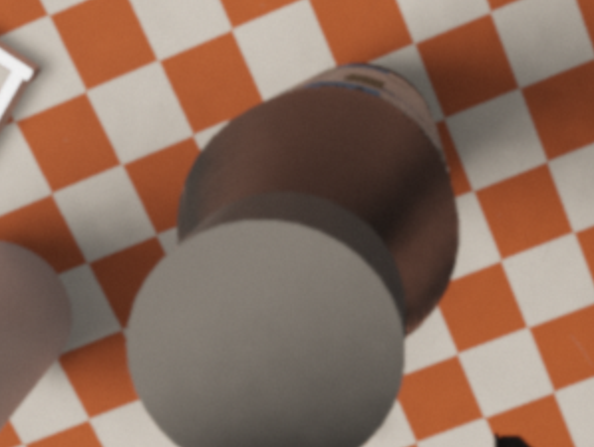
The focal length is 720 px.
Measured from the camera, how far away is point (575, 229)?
0.719 feet

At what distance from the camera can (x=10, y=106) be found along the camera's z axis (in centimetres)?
23.2

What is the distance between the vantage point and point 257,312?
0.258 feet

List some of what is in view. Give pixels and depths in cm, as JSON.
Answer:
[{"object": "bottle", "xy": [297, 277], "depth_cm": 7.7}]

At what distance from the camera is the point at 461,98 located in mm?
214

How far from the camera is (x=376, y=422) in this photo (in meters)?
0.080

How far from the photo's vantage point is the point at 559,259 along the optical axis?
223mm
